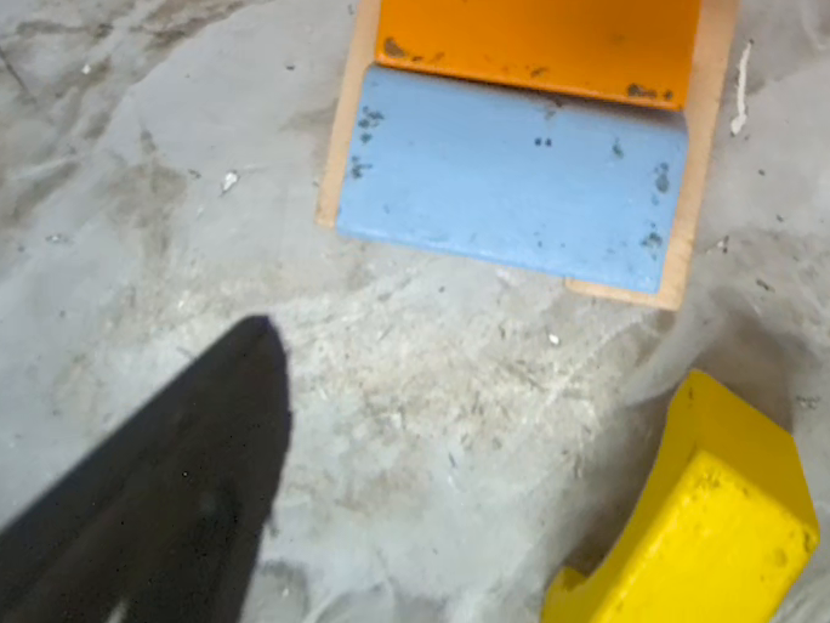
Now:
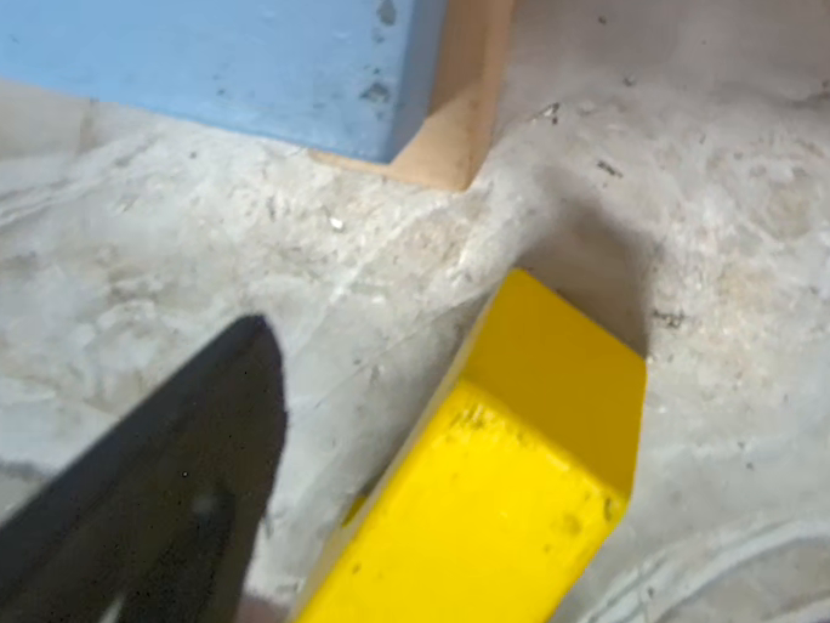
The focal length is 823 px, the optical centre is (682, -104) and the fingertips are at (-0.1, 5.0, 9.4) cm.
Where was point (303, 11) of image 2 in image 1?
[604, 184]
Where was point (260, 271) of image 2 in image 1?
[490, 382]
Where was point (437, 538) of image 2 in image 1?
[681, 578]
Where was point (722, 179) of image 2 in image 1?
out of view
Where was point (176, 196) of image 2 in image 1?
[425, 323]
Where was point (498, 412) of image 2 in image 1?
[728, 473]
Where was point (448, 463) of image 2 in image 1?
[692, 516]
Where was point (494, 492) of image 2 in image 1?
[726, 536]
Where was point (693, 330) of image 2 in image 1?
[826, 410]
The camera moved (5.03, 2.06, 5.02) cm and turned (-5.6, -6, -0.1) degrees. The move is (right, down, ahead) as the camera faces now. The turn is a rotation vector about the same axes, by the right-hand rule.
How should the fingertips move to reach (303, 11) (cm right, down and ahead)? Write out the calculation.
Match in image 1: (604, 184)
Lens distortion: small
Corrected for the turn = (604, 184) rotated by (5.6, 6, 0.1) degrees = (691, 95)
Disparity in x = 691 - 303 = 388 px
Pixels from centre = 691 - 682 = 9 px
Depth = (focal length * move right - pixels from centre * move ahead) / disparity = (823 * 5.03 - 9 * 5.02) / 388 = (4139.69 - 45.18) / 388 = 4094.51 / 388 = 10.6 cm
Right of the camera = (x - centre x) * depth / focal length = (303 - 682) * 10.6 / 823 = -4.9 cm
Down from the camera = (y - centre y) * depth / focal length = (11 - (-104)) * 10.6 / 823 = 1.5 cm
From the fingertips = (right, down, depth) - fingertips = (-4.9, 1.5, 10.6) - (-0.1, 5.0, 9.4) = (-4.8, -3.5, 1.2) cm
Between the fingers? no
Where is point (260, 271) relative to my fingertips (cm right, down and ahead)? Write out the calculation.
Match in image 1: (490, 382)
Lens distortion: small
Corrected for the turn = (490, 382) rotated by (5.6, 6, 0.1) degrees = (586, 271)
Disparity in x = 586 - 260 = 326 px
Pixels from centre = 586 - 682 = -96 px
Depth = (focal length * move right - pixels from centre * move ahead) / disparity = (823 * 5.03 - (-96) * 5.02) / 326 = (4139.69 - (-481.92)) / 326 = 4621.61 / 326 = 14.2 cm
Right of the camera ~ -7.3 cm
Down from the camera ~ 6.1 cm
From the fingertips = (right, down, depth) - fingertips = (-7.3, 6.1, 14.2) - (-0.1, 5.0, 9.4) = (-7.2, 1.1, 4.8) cm
Between the fingers? no
